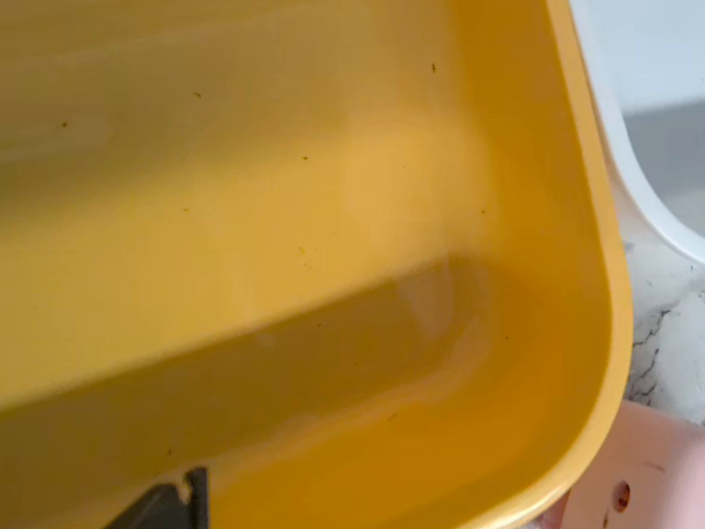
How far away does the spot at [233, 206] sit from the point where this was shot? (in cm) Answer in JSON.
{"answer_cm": 21.8}

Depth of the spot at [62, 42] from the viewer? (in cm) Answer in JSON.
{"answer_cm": 20.8}

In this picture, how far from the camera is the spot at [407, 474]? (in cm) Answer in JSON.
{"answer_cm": 18.4}

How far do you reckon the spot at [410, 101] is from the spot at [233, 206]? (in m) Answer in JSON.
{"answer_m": 0.072}

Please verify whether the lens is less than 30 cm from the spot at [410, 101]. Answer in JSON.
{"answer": true}

